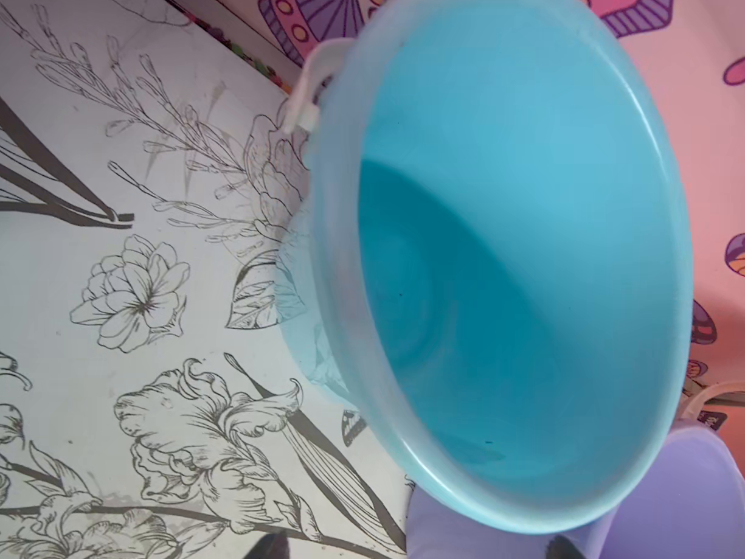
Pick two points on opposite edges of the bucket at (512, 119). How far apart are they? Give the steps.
Physical span ~ 25.1 cm
Edge pixels: (281, 251), (690, 251)
Span in the image = 690 - 281 = 409 px
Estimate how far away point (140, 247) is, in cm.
24.6
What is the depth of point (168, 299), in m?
0.254
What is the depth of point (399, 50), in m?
0.139
